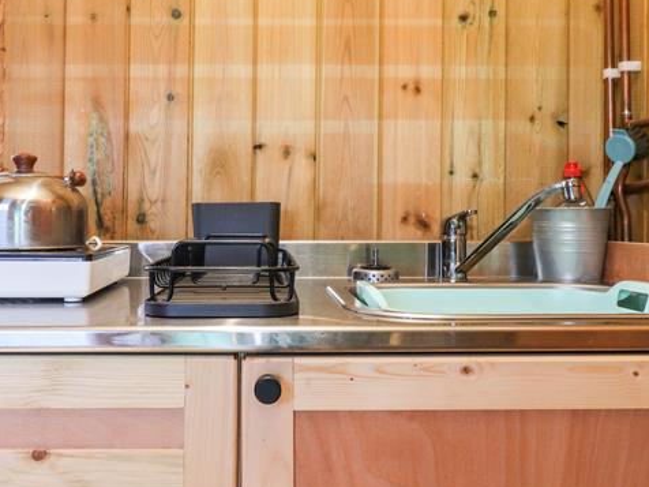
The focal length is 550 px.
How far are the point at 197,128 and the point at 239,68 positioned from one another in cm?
18

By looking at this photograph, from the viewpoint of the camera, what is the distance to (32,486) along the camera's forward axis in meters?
0.69

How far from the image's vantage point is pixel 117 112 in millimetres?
1263

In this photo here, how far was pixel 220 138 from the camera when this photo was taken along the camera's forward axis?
130 cm

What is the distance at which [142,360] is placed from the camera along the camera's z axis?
2.31ft

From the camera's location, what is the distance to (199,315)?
29.8 inches

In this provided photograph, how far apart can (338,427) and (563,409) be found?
294 mm

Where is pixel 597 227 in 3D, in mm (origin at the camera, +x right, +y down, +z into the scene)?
(578, -39, 1226)

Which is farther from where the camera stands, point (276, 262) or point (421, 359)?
point (276, 262)

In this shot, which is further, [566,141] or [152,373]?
[566,141]

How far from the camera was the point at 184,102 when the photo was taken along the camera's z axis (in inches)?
50.5

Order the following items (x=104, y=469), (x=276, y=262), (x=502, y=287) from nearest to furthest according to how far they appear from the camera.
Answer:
(x=104, y=469), (x=276, y=262), (x=502, y=287)

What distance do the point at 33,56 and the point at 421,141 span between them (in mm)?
960

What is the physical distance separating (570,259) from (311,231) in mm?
572

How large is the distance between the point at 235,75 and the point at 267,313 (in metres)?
0.74

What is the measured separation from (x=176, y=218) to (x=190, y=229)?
0.04m

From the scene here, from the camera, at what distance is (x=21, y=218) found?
0.91 metres

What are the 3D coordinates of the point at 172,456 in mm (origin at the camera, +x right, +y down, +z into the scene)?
(-196, 270, 711)

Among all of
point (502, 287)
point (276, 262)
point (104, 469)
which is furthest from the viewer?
point (502, 287)

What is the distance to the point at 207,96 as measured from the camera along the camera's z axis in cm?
129

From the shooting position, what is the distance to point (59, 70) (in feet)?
4.09

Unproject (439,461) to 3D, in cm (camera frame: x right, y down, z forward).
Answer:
(15, 28, 75)

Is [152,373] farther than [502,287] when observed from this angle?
No
